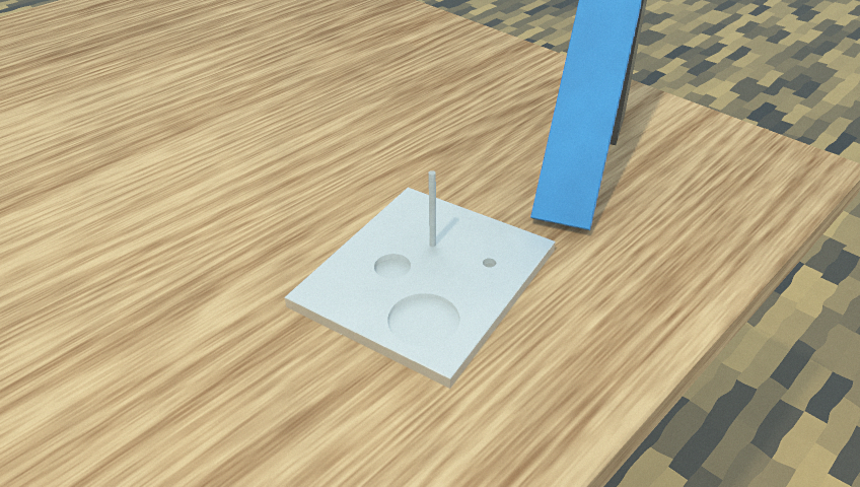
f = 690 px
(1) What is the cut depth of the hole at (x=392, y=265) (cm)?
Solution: 0.5 cm.
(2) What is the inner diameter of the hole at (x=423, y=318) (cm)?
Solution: 4.3 cm.
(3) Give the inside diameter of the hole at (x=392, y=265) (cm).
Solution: 2.4 cm.
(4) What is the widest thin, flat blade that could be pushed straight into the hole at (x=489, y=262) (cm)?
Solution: 0.9 cm.
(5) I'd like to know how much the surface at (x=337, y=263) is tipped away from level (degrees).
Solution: 0 degrees.
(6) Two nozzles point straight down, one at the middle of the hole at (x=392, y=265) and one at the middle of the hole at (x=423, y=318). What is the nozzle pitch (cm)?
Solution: 5.1 cm.
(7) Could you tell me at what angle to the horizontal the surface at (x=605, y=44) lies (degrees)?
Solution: 49 degrees.
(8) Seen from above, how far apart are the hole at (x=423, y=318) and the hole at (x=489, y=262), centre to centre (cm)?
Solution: 6.4 cm.
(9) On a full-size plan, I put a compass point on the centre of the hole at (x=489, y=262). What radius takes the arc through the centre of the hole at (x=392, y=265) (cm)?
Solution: 6.2 cm.
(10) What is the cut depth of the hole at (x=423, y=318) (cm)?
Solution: 0.3 cm.
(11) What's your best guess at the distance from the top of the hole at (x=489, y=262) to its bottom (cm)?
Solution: 0.5 cm.
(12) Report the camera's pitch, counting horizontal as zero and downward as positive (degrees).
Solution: 40 degrees.
